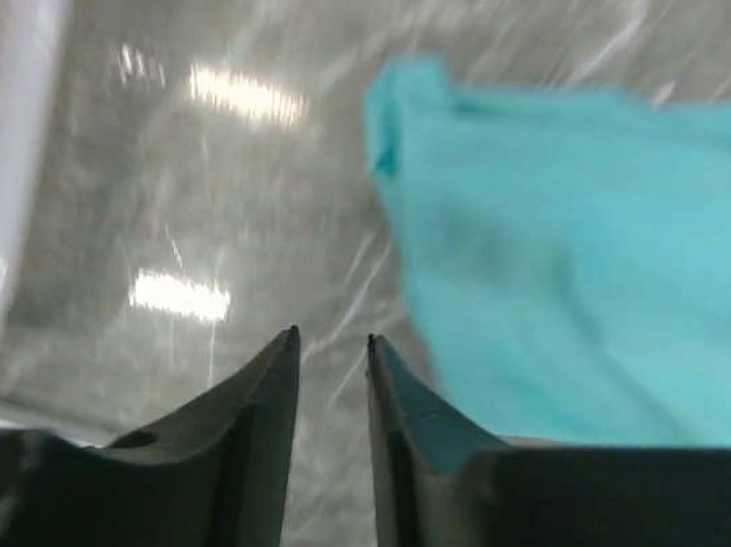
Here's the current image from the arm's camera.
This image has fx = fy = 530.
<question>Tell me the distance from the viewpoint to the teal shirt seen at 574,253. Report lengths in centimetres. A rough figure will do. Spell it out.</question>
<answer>thirty-one centimetres</answer>
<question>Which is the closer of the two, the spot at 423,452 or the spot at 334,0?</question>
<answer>the spot at 423,452</answer>
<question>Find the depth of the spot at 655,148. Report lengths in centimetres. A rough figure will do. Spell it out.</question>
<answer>thirty centimetres</answer>
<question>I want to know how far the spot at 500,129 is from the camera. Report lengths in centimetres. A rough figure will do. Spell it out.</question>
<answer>twenty-nine centimetres</answer>
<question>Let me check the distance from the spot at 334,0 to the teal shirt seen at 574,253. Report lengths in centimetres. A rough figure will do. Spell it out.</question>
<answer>nineteen centimetres</answer>
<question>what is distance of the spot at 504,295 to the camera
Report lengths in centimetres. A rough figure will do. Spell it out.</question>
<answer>thirty-one centimetres</answer>
